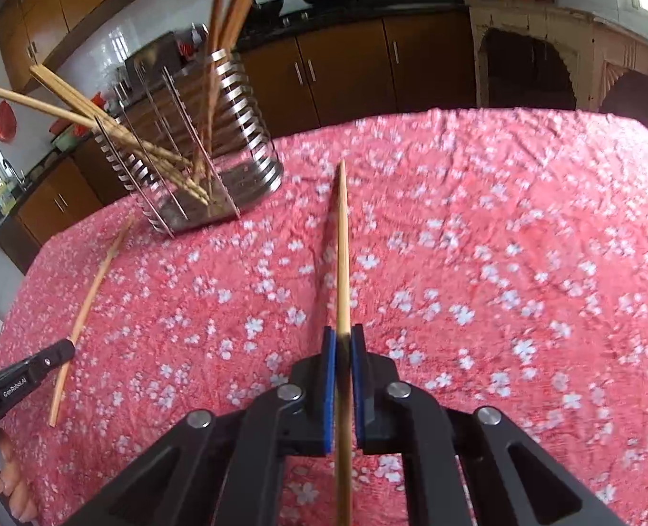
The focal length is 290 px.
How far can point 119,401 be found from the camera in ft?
0.480

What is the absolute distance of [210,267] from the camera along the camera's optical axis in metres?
0.208

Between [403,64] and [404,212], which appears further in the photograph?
[403,64]

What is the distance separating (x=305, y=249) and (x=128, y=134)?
0.643 ft

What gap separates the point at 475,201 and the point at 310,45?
1.205 metres

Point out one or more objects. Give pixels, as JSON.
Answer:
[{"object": "pale carved sideboard", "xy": [582, 63]}]

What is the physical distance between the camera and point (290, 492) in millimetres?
98

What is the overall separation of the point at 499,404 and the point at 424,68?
1.392 metres

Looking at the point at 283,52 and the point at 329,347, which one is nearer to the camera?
the point at 329,347

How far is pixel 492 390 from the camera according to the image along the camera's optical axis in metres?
0.105

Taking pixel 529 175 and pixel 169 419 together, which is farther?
pixel 529 175

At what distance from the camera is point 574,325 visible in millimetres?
108

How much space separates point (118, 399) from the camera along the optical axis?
148 mm

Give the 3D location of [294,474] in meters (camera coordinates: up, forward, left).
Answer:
(-0.093, 0.104, 0.014)

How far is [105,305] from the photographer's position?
21.8cm

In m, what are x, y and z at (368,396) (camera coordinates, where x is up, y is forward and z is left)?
(-0.039, 0.077, -0.012)

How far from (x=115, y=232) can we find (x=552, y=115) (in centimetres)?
59.7

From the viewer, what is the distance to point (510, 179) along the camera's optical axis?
0.639 feet
